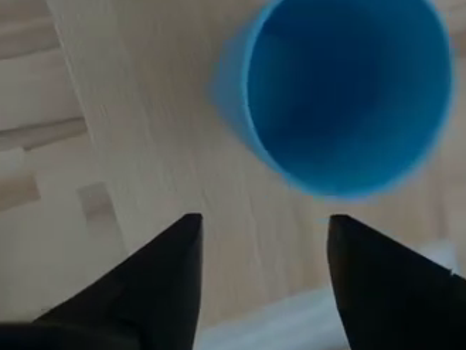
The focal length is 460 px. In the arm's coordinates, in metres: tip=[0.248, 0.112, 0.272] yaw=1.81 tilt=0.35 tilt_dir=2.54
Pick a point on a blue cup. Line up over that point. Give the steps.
Blue cup: pixel (344, 80)
Going straight down, the gripper lands at: (178, 168)
Offset right in the picture ≈ 0.071 m
Offset up in the picture ≈ 0.045 m
Picture right, in the arm's axes = (cos(yaw), sin(yaw)) = (cos(1.81), sin(1.81)) = (-0.237, 0.972)
Picture up, in the arm's axes = (-sin(yaw), cos(yaw)) = (-0.972, -0.237)
Move = offset right × picture right + offset up × picture up = 0.071 × (-0.237, 0.972) + 0.045 × (-0.972, -0.237) = (-0.061, 0.058) m
Goal = tip + move = (0.248, 0.112) + (-0.061, 0.058) = (0.187, 0.170) m
Distance to move = √((-0.061)² + 0.058²) = 0.084 m
Lined up to begin with (within 0.02 m)? 0.084 ≥ 0.02, so no
